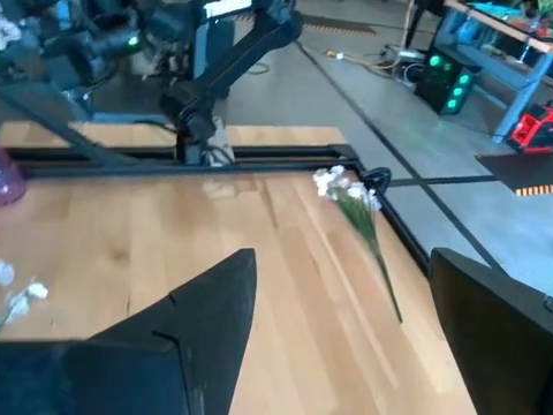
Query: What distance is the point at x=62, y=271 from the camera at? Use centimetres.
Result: 56.0
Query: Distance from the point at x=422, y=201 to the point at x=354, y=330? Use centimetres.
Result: 193.8
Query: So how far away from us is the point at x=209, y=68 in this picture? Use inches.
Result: 27.5
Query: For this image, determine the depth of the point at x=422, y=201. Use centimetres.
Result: 229.5
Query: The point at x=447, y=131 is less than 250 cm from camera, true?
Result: No.
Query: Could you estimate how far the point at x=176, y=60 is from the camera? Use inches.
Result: 98.5
